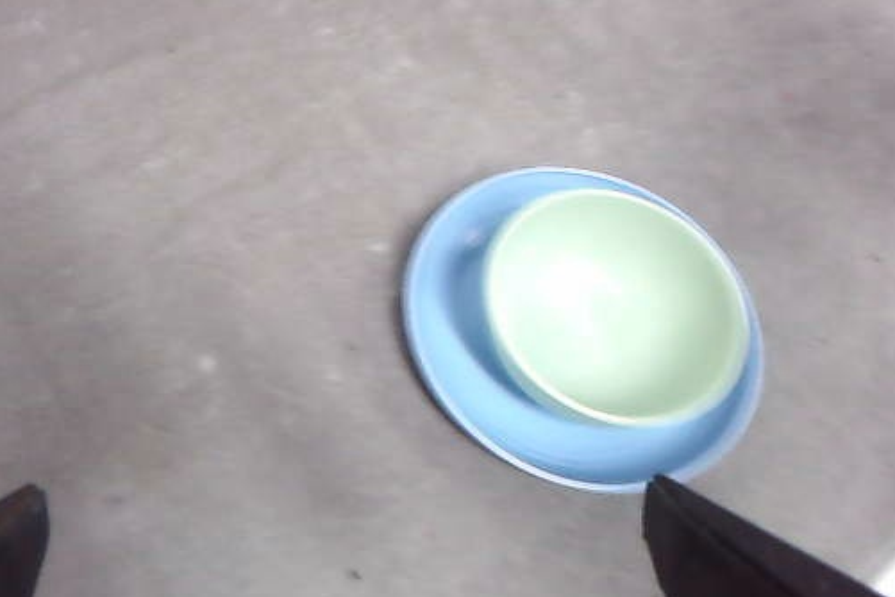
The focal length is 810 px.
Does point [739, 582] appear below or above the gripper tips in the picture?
below

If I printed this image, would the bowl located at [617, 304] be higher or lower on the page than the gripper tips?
higher

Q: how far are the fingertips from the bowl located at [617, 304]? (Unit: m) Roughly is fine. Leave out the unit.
0.40

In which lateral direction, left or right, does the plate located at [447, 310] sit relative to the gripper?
right

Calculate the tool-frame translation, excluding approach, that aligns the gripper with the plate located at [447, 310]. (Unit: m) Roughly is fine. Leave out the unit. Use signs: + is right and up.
(0.06, -0.09)

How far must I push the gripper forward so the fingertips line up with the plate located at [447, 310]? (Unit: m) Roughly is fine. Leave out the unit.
0.33

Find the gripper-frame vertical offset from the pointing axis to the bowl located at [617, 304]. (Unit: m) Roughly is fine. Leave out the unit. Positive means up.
-0.10

